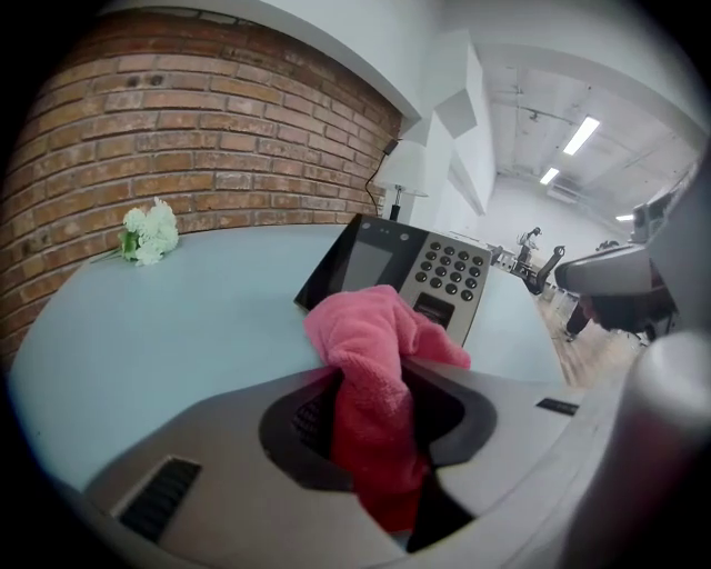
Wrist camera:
Distance of the point at (287,332) from the lens? A rough figure will do.
0.14 m.
Can you tell how far the point at (357,367) is from the camera? A rough figure will do.
0.07 m.
Camera distance of the point at (451,169)? A rough figure will do.
1.46 m.
how far between the point at (419,190) and the point at (451,169)
A rough figure will do.
1.48 m.
How far off is the point at (349,321) from whoever took this picture? A rough figure will do.
0.09 m.
